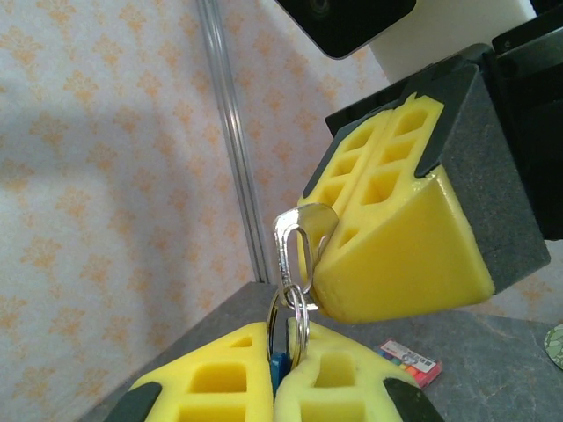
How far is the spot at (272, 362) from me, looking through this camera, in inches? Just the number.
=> 2.8
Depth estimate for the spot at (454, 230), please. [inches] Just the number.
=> 2.9
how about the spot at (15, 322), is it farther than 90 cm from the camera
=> no
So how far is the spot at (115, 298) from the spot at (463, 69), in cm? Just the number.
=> 68.4
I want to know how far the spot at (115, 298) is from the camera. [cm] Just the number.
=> 64.3
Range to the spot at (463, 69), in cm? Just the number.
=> 9.2
